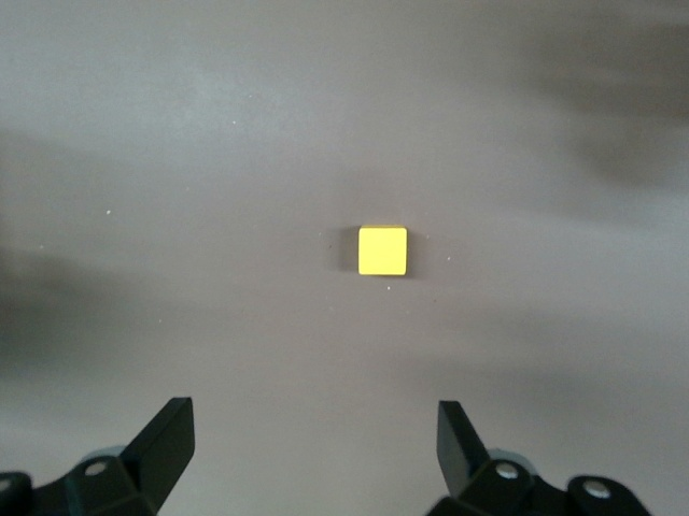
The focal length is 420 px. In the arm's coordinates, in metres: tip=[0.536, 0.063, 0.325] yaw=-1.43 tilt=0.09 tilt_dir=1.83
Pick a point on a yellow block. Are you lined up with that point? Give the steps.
Yellow block: pixel (381, 242)
Where the gripper would land: (359, 274)
Error right in the image: about 0.026 m
Error up in the image: about 0.043 m
Image right, in the arm's axes = (cos(yaw), sin(yaw)) = (cos(-1.43), sin(-1.43)) = (0.140, -0.990)
Image up, in the arm's axes = (-sin(yaw), cos(yaw)) = (0.990, 0.140)
Move = error right * image right + error up * image up = 0.026 * (0.140, -0.990) + 0.043 * (0.990, 0.140) = (0.046, -0.020) m
Target = tip + move = (0.536, 0.063) + (0.046, -0.020) = (0.582, 0.043) m
Length of the move = sqrt(0.046^2 + (-0.020)^2) = 0.050 m
Lined up (within 0.02 m)? 0.050 >= 0.02, so no
